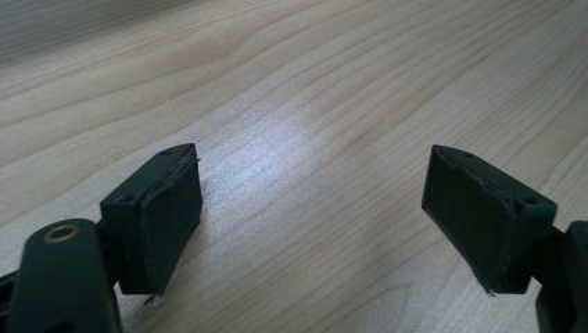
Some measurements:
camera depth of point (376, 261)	11.5 centimeters
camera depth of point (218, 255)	10.4 centimeters
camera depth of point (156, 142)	11.4 centimeters
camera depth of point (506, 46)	17.9 centimeters
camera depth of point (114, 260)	6.5 centimeters
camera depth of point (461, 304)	11.5 centimeters
